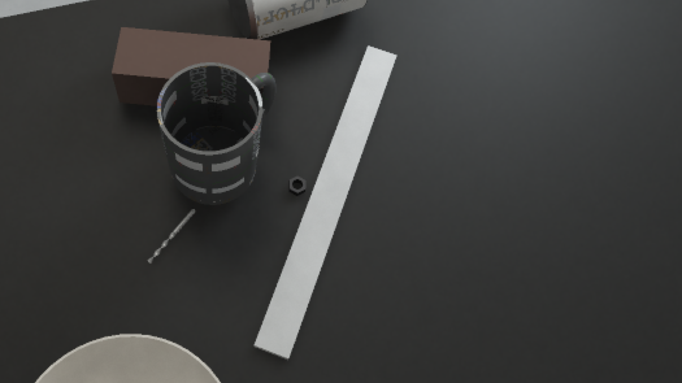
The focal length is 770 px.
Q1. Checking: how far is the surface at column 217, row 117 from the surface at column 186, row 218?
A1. 85 mm.

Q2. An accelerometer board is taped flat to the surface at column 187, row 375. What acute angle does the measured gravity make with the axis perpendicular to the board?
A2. 52 degrees.

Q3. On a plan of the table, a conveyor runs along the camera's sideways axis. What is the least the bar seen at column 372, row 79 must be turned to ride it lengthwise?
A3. 72 degrees.

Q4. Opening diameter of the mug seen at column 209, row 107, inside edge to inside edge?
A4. 68 mm.

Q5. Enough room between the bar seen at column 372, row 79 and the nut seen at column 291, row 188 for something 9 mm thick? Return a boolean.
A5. False

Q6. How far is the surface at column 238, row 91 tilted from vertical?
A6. 1 degree.

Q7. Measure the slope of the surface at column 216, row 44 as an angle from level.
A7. 0 degrees.

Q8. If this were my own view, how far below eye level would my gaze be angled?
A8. 66 degrees.

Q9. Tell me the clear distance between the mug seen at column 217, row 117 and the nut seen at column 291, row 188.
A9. 28 mm.

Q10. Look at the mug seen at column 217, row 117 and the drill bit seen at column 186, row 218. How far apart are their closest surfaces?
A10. 7 mm.

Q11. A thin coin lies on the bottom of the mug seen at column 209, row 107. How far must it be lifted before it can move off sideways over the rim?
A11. 91 mm.

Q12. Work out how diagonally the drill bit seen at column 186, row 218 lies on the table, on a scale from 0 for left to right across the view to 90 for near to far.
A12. 55 degrees.

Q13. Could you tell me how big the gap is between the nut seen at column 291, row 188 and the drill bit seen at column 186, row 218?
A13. 75 mm.

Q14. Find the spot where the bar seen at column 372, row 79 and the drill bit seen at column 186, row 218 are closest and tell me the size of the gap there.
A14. 80 mm.

